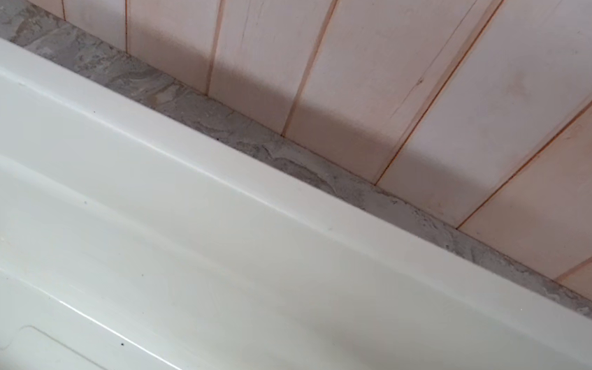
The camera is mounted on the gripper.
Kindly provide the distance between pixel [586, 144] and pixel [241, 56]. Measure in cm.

Somewhere around 20.9 centimeters.

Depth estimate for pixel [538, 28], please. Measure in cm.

The depth is 27.1 centimeters.

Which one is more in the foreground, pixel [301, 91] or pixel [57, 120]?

pixel [57, 120]

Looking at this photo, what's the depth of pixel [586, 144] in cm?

That's 30.2 centimeters.

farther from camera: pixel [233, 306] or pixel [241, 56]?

Pixel [241, 56] sits farther back.

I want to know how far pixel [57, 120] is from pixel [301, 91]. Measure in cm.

Around 21.8 centimeters.

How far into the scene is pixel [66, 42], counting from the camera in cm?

Roughly 37.0 centimeters.

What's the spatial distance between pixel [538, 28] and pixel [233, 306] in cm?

Around 19.8 centimeters.

